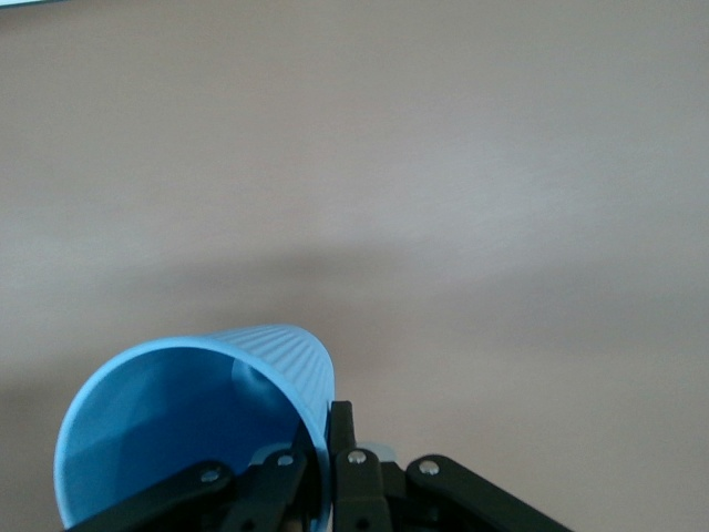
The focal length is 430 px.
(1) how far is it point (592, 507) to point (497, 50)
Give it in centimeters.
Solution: 42.2 centimetres
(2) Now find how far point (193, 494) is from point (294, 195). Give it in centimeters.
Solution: 31.3 centimetres
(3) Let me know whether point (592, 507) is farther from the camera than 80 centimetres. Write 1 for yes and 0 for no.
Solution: 0
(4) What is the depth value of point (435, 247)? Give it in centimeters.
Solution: 38.5 centimetres
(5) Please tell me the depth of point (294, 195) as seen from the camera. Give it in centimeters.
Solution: 39.0 centimetres
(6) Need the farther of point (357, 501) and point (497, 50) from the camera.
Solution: point (497, 50)
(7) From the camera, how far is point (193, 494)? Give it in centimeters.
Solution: 10.1 centimetres
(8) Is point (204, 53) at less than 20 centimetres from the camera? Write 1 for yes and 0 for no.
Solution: 0
